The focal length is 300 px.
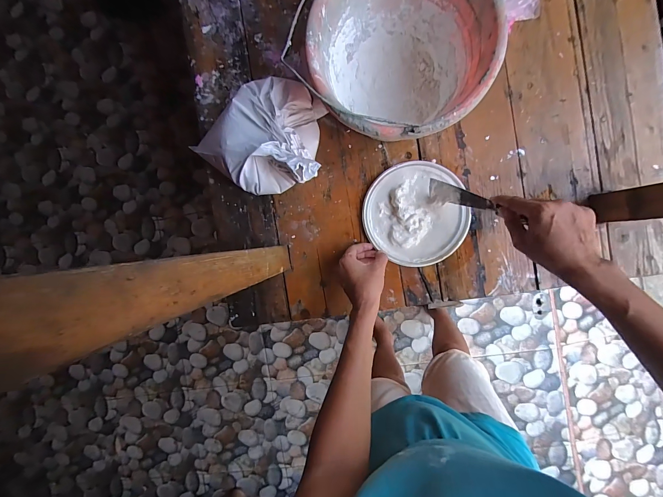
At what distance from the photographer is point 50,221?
4.530ft

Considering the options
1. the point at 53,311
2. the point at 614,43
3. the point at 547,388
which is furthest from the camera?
the point at 547,388

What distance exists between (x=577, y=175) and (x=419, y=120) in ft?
0.906

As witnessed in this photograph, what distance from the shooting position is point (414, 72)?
0.503 m

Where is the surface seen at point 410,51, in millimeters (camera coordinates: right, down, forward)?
(132, -328, 495)

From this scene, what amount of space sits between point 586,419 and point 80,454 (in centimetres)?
227.1

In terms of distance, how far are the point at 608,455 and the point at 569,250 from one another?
1.491m

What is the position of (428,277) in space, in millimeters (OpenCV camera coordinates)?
(173, 52, 526)

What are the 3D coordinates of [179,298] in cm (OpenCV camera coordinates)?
(-11.4, 3.8, 22.4)

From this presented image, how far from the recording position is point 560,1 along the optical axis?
1.597 feet

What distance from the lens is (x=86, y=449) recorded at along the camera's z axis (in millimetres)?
1414

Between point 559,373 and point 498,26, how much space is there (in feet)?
4.378

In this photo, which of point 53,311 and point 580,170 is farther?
point 580,170

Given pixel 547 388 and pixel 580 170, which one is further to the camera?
pixel 547 388

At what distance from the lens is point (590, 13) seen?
0.480 meters

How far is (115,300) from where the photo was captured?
0.165 meters

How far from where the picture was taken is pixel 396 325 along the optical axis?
1243 mm

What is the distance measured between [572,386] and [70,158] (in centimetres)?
233.5

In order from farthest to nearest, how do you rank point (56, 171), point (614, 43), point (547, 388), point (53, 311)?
point (56, 171) > point (547, 388) > point (614, 43) > point (53, 311)

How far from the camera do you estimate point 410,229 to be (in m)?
0.511

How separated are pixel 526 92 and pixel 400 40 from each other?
22.8 cm

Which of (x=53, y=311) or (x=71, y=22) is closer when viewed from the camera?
(x=53, y=311)

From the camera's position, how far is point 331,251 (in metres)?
0.540
